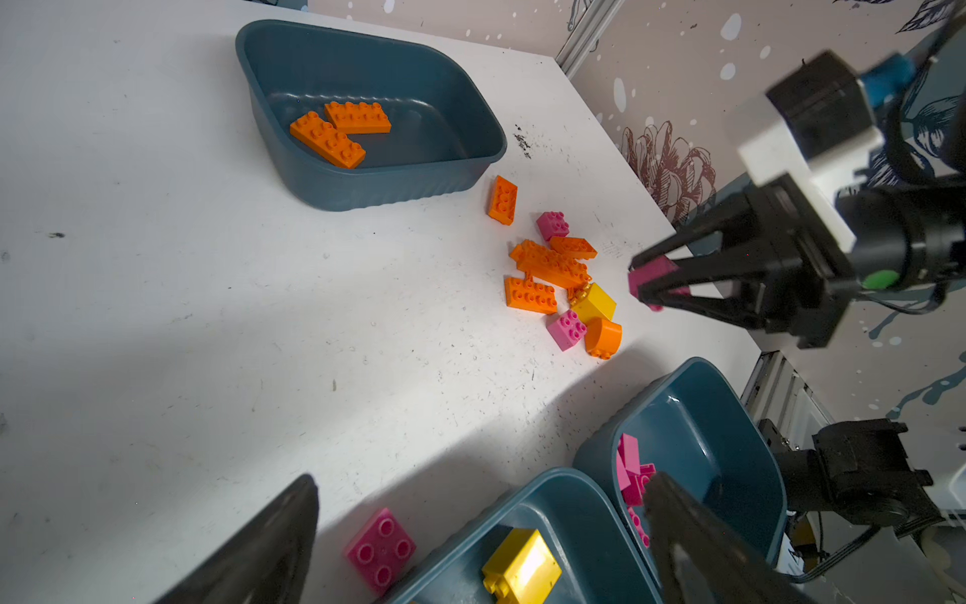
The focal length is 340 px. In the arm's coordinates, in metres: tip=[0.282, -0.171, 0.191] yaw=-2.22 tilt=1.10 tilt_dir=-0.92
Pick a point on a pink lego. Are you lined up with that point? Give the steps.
Pink lego: at (380, 548)
Spot straight below the gripper: (355, 515)
Error right in the image ≈ 0.015 m
Error up in the image ≈ -0.016 m
Image right, in the arm's axes = (cos(yaw), sin(yaw)) = (cos(-2.22), sin(-2.22)) = (-0.605, -0.797)
Image up, in the arm's axes = (-sin(yaw), cos(yaw)) = (0.797, -0.605)
Move = error right × image right + error up × image up = 0.015 × (-0.605, -0.797) + (-0.016) × (0.797, -0.605) = (-0.022, -0.002) m
Target = tip + move = (0.282, -0.171) + (-0.022, -0.002) = (0.260, -0.173) m
Distance to move = √((-0.022)² + (-0.002)²) = 0.022 m
Lined up (within 0.02 m)? 0.022 ≥ 0.02, so no
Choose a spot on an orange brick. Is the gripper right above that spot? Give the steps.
Orange brick: at (364, 118)
Spot straight below the gripper: (355, 515)
Error right in the image ≈ -0.058 m, ignoring height (the point only appears right of the landing spot because of the viewpoint)
Error up in the image ≈ 0.345 m
Image right, in the arm's axes = (cos(yaw), sin(yaw)) = (cos(-2.22), sin(-2.22)) = (-0.605, -0.797)
Image up, in the arm's axes = (-sin(yaw), cos(yaw)) = (0.797, -0.605)
Move = error right × image right + error up × image up = -0.058 × (-0.605, -0.797) + 0.345 × (0.797, -0.605) = (0.310, -0.162) m
Target = tip + move = (0.282, -0.171) + (0.310, -0.162) = (0.592, -0.333) m
Distance to move = √(0.310² + (-0.162)²) = 0.350 m
Lined up (within 0.02 m)? 0.350 ≥ 0.02, so no
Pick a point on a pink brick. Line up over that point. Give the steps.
Pink brick: at (568, 330)
Spot straight below the gripper: (355, 515)
Error right in the image ≈ 0.195 m
Error up in the image ≈ 0.163 m
Image right, in the arm's axes = (cos(yaw), sin(yaw)) = (cos(-2.22), sin(-2.22)) = (-0.605, -0.797)
Image up, in the arm's axes = (-sin(yaw), cos(yaw)) = (0.797, -0.605)
Move = error right × image right + error up × image up = 0.195 × (-0.605, -0.797) + 0.163 × (0.797, -0.605) = (0.012, -0.254) m
Target = tip + move = (0.282, -0.171) + (0.012, -0.254) = (0.294, -0.425) m
Distance to move = √(0.012² + (-0.254)²) = 0.254 m
Lined up to begin with (within 0.02 m)? 0.254 ≥ 0.02, so no
